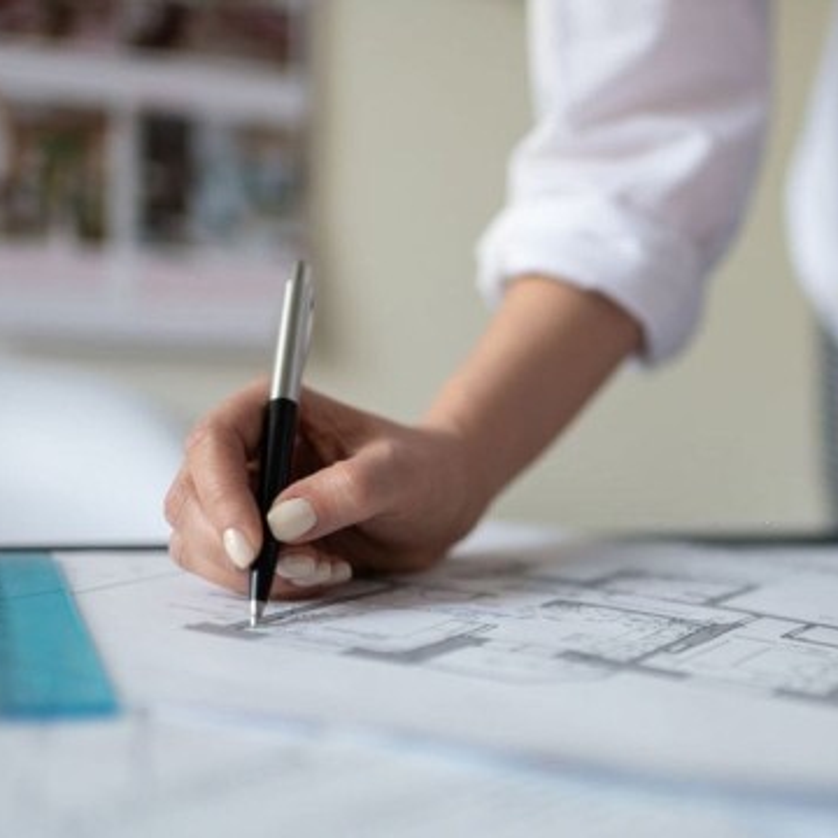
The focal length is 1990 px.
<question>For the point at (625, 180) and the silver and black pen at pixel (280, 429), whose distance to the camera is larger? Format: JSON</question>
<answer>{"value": "point at (625, 180)"}</answer>
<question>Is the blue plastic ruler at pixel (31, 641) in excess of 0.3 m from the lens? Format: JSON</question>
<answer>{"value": true}</answer>
